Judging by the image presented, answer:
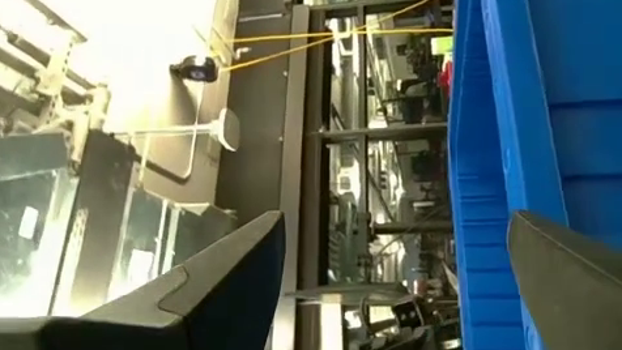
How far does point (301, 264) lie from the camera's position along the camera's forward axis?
3.75m

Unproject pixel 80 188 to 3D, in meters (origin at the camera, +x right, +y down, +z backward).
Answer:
(-1.181, 0.067, -2.348)

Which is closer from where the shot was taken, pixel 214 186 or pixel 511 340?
pixel 511 340

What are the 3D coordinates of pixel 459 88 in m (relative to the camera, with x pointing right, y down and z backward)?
(0.159, -0.093, -0.435)

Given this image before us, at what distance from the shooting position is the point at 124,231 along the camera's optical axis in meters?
2.63

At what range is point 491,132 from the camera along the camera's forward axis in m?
0.51

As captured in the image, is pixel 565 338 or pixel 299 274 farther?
pixel 299 274

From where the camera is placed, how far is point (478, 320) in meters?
0.52

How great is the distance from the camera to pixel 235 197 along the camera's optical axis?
413.8cm

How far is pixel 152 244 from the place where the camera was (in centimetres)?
285.8

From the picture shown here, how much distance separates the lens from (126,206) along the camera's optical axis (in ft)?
8.72

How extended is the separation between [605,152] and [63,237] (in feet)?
8.03

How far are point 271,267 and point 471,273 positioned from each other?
0.51 m

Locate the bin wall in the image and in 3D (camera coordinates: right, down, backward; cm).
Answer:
(588, 115), at (10.9, -2.3, -15.3)

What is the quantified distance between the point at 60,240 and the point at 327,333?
2.12m

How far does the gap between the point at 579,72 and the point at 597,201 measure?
0.05 meters

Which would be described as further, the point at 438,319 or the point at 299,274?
the point at 299,274

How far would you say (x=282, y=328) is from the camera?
11.880ft
